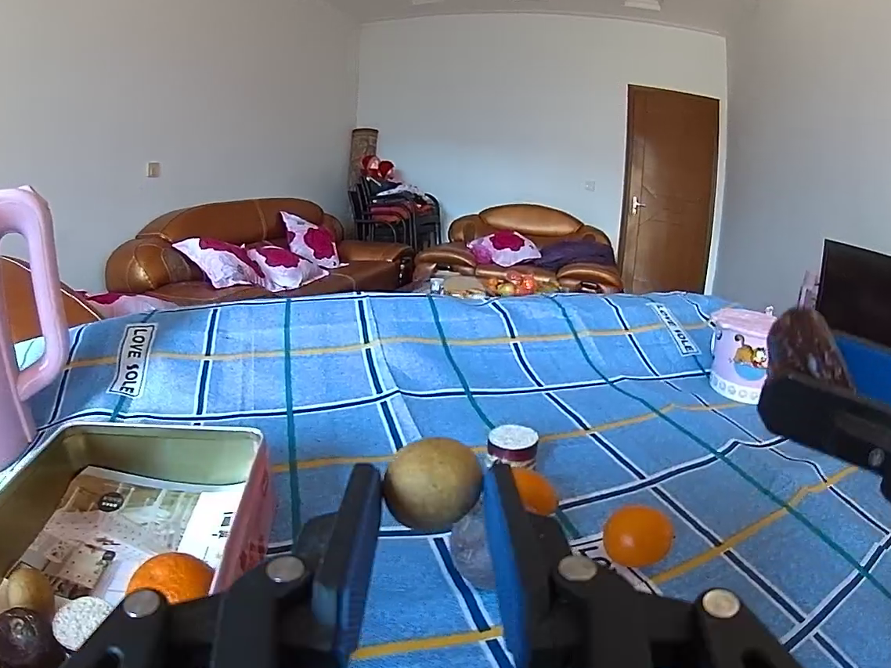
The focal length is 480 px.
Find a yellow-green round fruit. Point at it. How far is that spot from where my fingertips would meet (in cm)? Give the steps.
Where the fingertips would meet: at (430, 481), depth ≈ 13.1 cm
Yellow-green round fruit: at (434, 477), depth ≈ 11.6 cm
Forward = object depth - fingertip depth = 11.6 - 13.1 = -1.5 cm
Right of the fingertips ≈ 0.1 cm
Down from the fingertips ≈ -0.5 cm
Total distance = √(forward² + right² + down²) = √((-1.5)² + 0.1² + (-0.5)²) = 1.6 cm
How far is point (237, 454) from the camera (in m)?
0.272
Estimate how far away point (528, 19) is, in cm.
362.4
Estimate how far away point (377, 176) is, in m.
4.044
